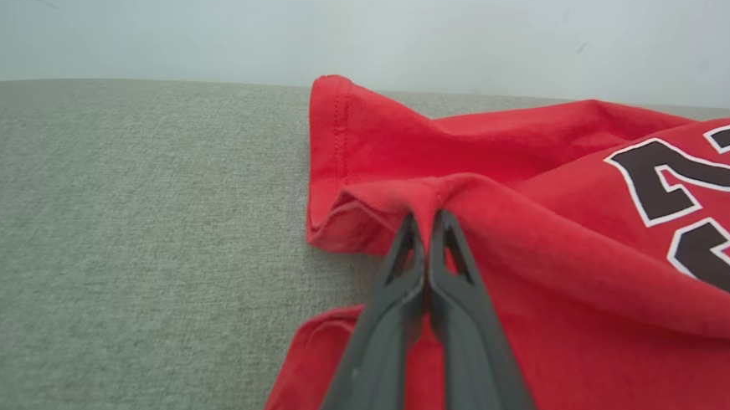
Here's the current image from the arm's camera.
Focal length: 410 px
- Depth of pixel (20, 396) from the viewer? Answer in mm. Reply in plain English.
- 129 millimeters from the camera.
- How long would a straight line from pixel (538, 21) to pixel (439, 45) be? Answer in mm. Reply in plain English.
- Approximately 112 millimeters.
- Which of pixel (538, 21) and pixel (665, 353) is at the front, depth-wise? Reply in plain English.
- That would be pixel (665, 353).
